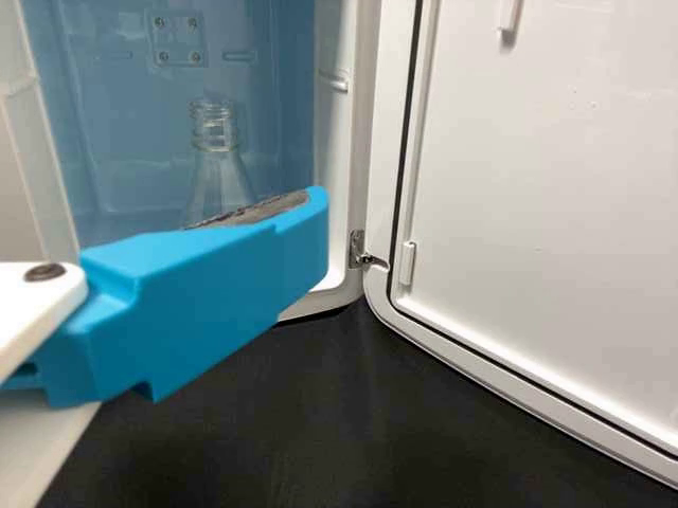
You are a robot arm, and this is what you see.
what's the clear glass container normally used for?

It's normally used for holding liquids.

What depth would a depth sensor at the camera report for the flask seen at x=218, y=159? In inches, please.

15in.

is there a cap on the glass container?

No, its neck is bare.

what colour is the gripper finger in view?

The gripper finger is bright blue.

